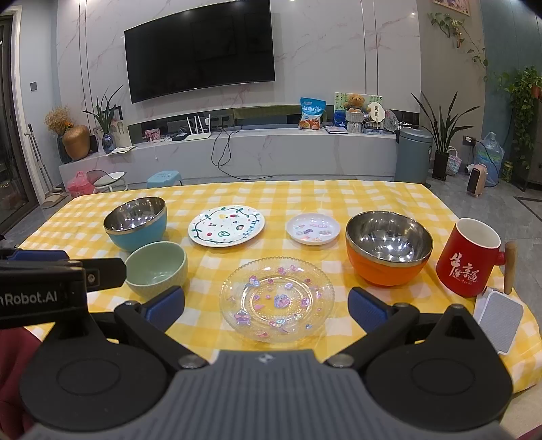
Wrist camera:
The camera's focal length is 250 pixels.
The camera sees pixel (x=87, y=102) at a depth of 1.8m.
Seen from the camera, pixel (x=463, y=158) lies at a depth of 1.7m.
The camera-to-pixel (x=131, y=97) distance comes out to 1.7m.
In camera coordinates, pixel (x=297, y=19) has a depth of 1.4m.
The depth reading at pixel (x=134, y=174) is 1.9m.
